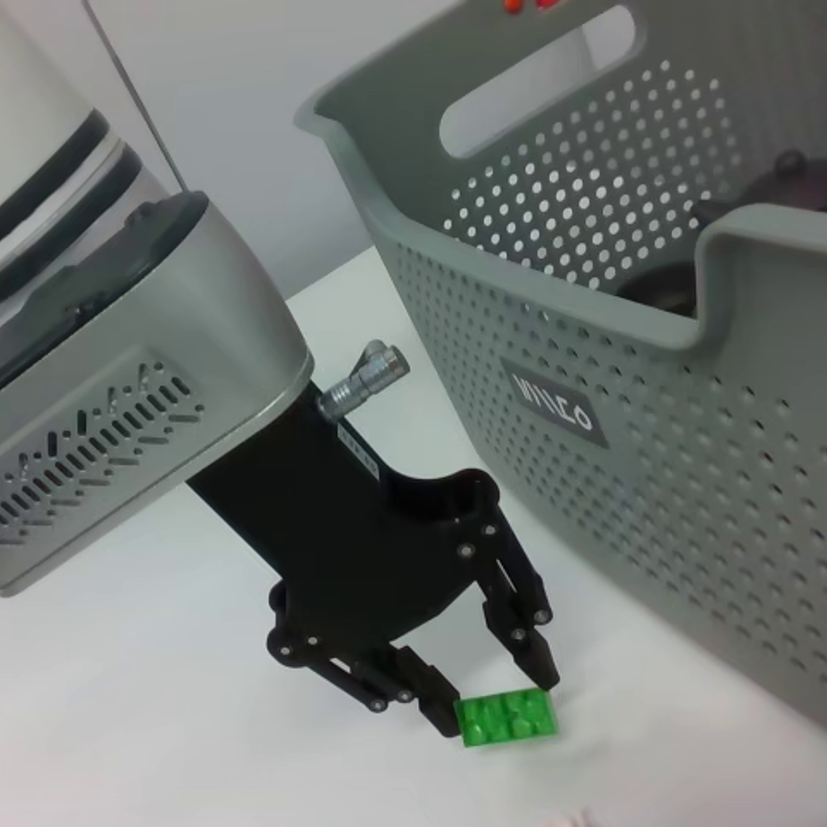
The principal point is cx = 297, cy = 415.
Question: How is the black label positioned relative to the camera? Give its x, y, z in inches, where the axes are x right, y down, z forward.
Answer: 3.5, -0.2, 13.6

